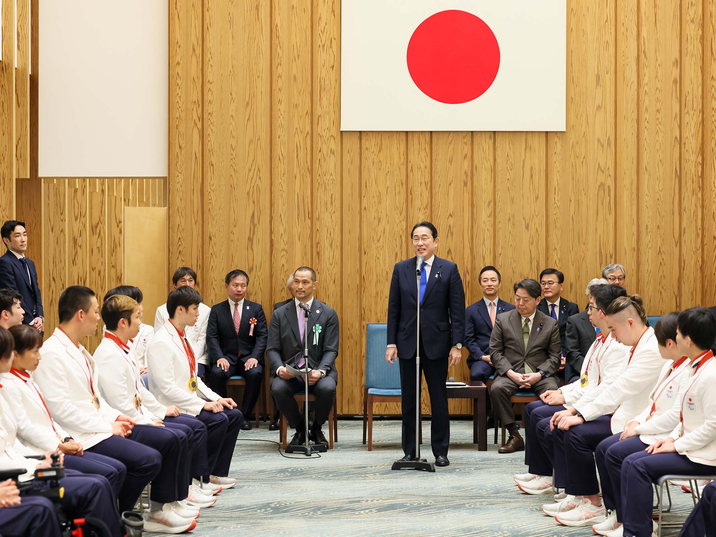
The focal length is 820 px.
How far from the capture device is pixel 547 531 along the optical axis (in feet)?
13.3

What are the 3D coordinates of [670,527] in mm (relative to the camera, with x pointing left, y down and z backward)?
(-1563, 1295, -4061)

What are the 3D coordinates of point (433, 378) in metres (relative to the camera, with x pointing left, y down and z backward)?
(-0.53, 0.77, -5.71)

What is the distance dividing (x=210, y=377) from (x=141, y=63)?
2.84m

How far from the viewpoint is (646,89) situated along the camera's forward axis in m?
7.18

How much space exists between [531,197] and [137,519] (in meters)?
4.69

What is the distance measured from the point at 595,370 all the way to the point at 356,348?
2.99 m

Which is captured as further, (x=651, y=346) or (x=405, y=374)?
(x=405, y=374)

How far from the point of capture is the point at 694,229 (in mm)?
7181

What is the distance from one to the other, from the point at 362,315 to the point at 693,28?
3.88 m

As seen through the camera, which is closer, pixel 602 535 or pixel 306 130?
pixel 602 535

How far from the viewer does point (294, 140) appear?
7.25 meters

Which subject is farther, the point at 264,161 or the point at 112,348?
the point at 264,161

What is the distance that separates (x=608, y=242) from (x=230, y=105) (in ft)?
11.7

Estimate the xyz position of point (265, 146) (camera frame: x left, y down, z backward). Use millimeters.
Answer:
(822, -1085, -7269)

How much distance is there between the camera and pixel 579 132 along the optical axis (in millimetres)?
7214

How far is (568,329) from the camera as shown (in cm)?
656

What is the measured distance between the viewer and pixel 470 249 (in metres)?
7.25

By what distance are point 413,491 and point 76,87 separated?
4689 millimetres

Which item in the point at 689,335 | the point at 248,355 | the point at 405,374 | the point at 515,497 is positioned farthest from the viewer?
the point at 248,355

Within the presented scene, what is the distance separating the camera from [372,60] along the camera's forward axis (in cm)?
720

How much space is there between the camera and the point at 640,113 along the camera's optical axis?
7.21m

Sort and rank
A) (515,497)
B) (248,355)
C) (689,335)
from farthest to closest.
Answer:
1. (248,355)
2. (515,497)
3. (689,335)
